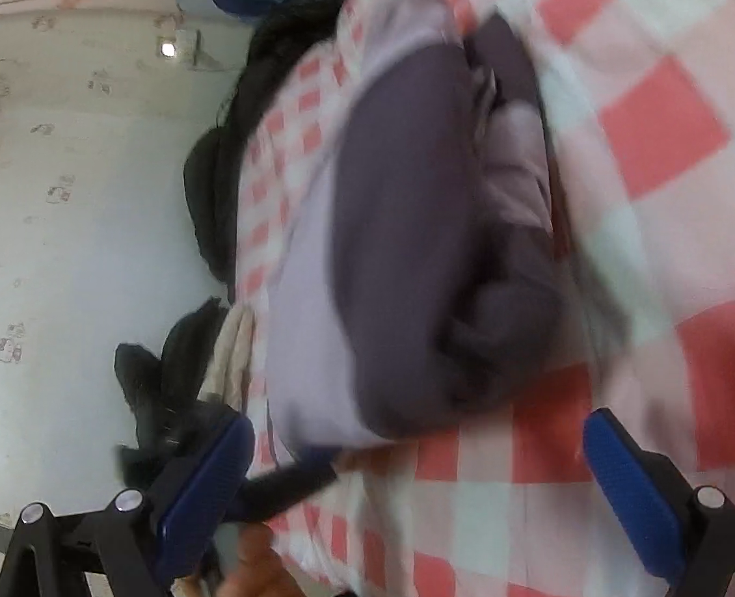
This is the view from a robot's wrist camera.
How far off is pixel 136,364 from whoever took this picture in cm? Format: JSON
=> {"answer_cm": 68.6}
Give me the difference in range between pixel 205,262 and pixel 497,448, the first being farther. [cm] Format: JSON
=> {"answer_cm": 87.5}
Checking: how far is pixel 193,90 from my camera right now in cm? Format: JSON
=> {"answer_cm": 113.4}
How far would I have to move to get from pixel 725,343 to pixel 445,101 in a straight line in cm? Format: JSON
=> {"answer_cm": 15.9}
